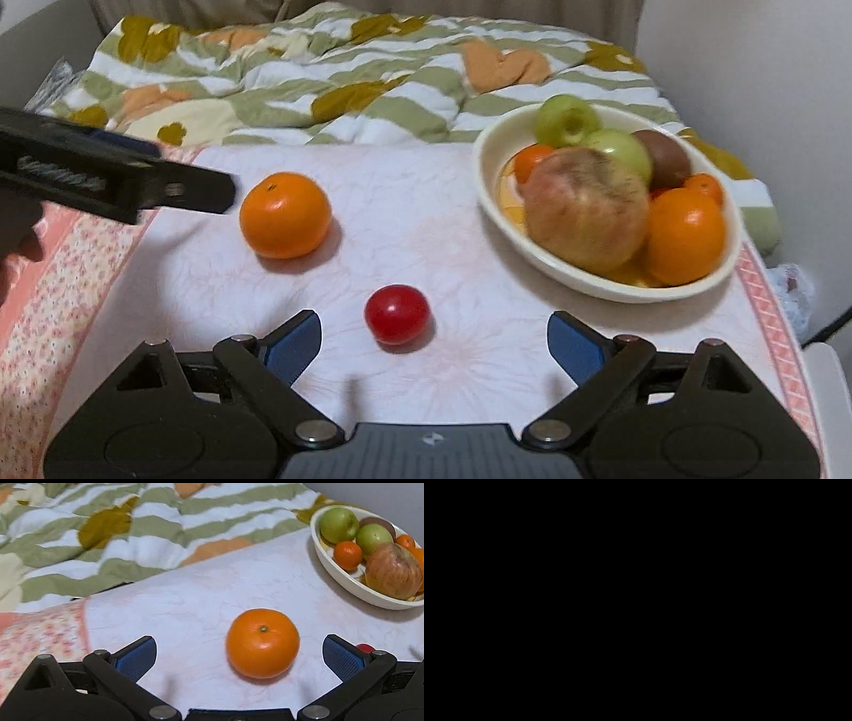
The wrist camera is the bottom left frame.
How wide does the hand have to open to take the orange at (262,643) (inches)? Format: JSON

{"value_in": 2.3}

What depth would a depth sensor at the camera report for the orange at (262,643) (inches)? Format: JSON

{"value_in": 7.2}

